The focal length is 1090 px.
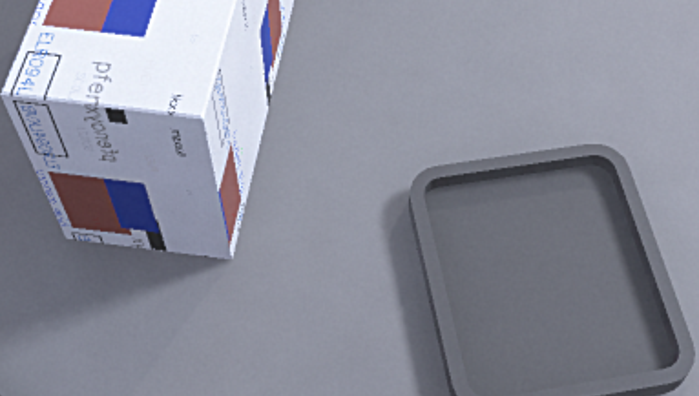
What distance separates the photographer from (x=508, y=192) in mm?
429

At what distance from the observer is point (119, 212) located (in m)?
0.399

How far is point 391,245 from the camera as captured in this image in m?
0.421

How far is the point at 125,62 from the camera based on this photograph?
34.9cm

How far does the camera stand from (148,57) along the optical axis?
13.77 inches

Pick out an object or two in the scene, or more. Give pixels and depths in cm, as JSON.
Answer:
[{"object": "tray", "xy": [546, 283], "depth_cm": 40.9}, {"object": "box", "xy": [165, 20], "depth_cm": 35.8}]

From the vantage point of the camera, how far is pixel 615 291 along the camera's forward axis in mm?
407

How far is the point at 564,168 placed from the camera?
17.12 inches

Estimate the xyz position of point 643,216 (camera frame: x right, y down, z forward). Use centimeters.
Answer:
(11.2, 0.7, 41.5)

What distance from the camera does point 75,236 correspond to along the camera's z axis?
421 mm
